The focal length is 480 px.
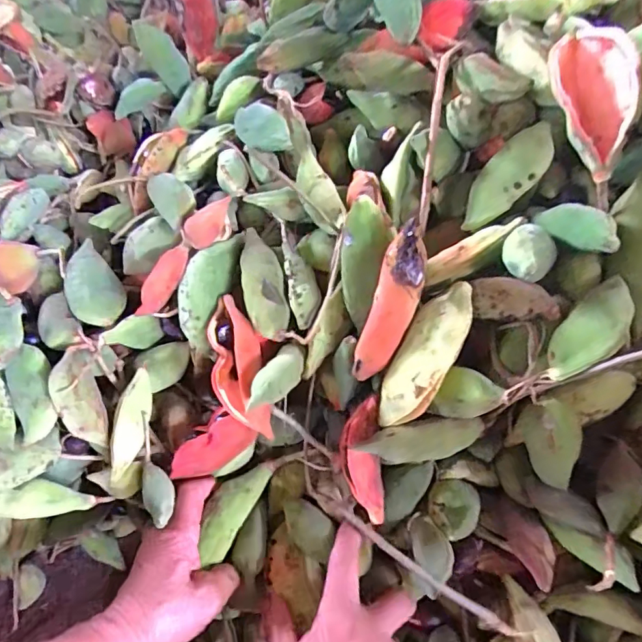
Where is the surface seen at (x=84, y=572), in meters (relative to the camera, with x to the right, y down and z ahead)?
(-0.255, 0.271, 0.472)

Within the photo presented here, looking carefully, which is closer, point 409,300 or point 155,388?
point 409,300

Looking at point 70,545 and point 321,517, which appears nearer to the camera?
point 321,517

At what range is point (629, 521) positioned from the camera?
0.33 m

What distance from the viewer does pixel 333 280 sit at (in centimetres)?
35.4

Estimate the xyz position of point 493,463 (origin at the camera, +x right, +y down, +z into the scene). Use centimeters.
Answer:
(13.2, 11.3, 38.6)

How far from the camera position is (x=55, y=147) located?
1.721 ft

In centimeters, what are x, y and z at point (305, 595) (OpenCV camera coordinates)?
(-1.3, 20.8, 34.8)

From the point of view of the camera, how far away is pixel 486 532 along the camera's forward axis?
382 mm

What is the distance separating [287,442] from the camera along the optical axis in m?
0.41

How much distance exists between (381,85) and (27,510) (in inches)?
17.48

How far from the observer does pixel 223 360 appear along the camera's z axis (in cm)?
36.9

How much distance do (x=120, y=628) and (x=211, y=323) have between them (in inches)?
8.64

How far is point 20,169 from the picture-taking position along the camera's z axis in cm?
53.0

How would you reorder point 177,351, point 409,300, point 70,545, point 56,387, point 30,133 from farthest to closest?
point 30,133
point 70,545
point 177,351
point 56,387
point 409,300

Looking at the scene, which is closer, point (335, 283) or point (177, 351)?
point (335, 283)

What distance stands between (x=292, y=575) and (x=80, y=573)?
0.27 meters

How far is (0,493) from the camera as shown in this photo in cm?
33.5

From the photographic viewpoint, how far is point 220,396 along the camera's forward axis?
0.36 m

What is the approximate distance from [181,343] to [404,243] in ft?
0.70

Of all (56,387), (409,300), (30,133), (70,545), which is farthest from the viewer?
(30,133)

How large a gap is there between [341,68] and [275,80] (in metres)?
0.06

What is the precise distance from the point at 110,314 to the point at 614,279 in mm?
377
